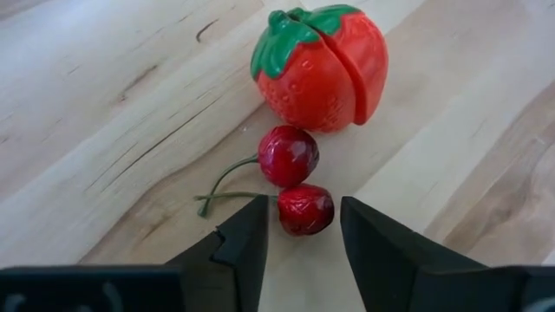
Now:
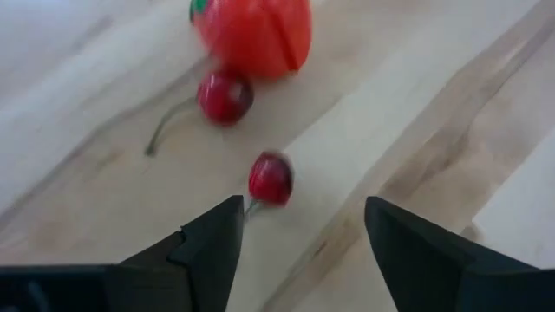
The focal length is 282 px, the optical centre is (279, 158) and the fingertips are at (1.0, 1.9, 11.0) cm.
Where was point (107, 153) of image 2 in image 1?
[159, 216]
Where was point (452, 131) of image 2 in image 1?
[514, 178]
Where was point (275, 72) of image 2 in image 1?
[341, 125]
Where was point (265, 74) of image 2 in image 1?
[331, 129]
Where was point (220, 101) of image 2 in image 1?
[284, 165]
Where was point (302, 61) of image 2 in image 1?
[371, 113]
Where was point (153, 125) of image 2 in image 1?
[208, 185]
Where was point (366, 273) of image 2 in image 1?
out of view
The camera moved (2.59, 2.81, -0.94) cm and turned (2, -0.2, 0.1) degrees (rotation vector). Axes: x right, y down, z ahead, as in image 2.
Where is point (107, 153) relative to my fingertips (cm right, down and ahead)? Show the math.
Match in image 1: (159, 216)
Lens distortion: small
Corrected for the turn = (159, 216) rotated by (-2, 0.2, -0.1) degrees = (159, 226)
Shift in y = 226 - 153 = 73 px
Pixels from centre = 226 - 158 = 68 px
Depth = (focal length * move down - pixels from centre * move ahead) / shift = (282 * 2.81 - 68 * (-0.94)) / 73 = (792.42 - (-63.92)) / 73 = 856.34 / 73 = 11.7 cm
Right of the camera = (x - centre x) * depth / focal length = (107 - 279) * 11.7 / 282 = -7.1 cm
Down from the camera = (y - centre y) * depth / focal length = (153 - 158) * 11.7 / 282 = -0.2 cm
From the fingertips = (right, down, depth) - fingertips = (-7.1, -0.2, 11.7) - (1.0, 1.9, 11.0) = (-8.1, -2.1, 0.7) cm
Would the fingertips close on that exact spot? no
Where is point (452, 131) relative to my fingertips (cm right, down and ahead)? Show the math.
Match in image 1: (514, 178)
Lens distortion: small
Corrected for the turn = (514, 178) rotated by (-2, 0.2, -0.1) degrees = (516, 188)
Shift in x = 516 - 452 = 64 px
Pixels from centre = 516 - 279 = 237 px
Depth = (focal length * move right - pixels from centre * move ahead) / shift = (282 * 2.59 - 237 * (-0.94)) / 64 = (730.38 - (-222.78)) / 64 = 953.16 / 64 = 14.9 cm
Right of the camera = (x - centre x) * depth / focal length = (452 - 279) * 14.9 / 282 = 9.1 cm
Down from the camera = (y - centre y) * depth / focal length = (131 - 158) * 14.9 / 282 = -1.4 cm
From the fingertips = (right, down, depth) - fingertips = (9.1, -1.4, 14.9) - (1.0, 1.9, 11.0) = (8.1, -3.3, 3.9) cm
Would the fingertips close on that exact spot? no
